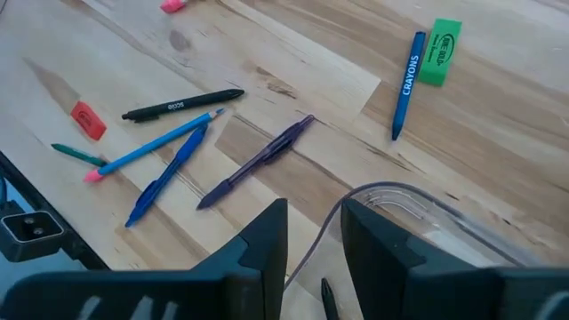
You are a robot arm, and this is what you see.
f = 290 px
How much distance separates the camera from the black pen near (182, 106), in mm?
292 millimetres
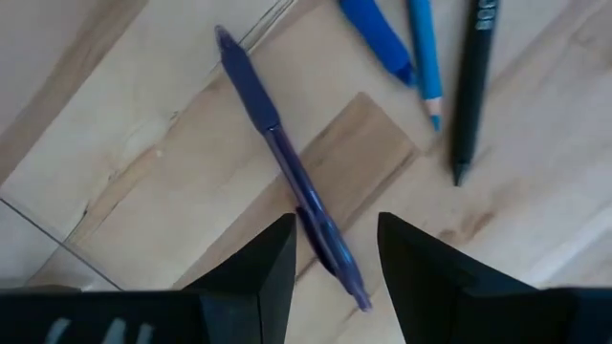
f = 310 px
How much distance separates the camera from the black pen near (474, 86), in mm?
131 millimetres
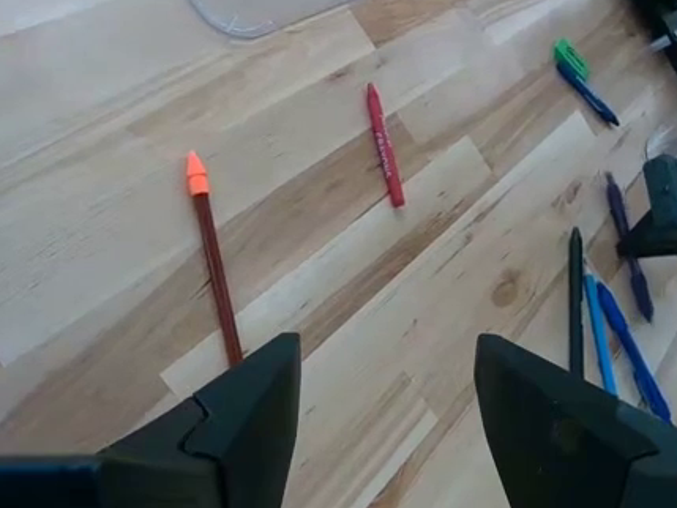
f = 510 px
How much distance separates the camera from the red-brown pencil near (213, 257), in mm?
276 millimetres
